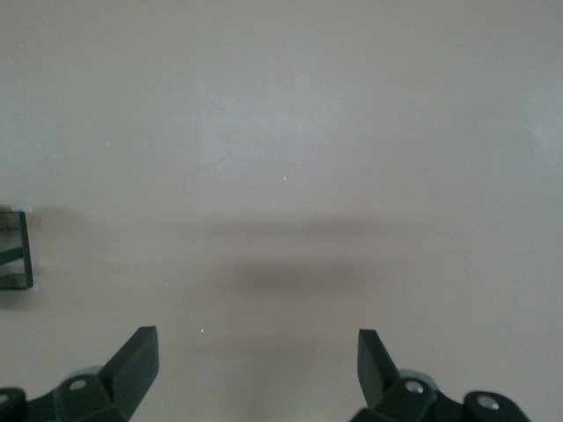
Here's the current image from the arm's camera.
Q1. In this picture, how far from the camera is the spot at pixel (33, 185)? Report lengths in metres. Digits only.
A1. 0.548

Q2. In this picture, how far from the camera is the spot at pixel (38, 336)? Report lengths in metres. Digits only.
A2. 0.584

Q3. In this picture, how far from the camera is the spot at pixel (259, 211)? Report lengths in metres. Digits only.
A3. 0.561

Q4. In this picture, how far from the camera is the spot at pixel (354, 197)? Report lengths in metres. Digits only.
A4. 0.560

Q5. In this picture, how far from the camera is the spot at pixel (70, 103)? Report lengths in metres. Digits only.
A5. 0.531

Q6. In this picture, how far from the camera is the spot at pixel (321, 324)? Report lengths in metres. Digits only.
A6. 0.590

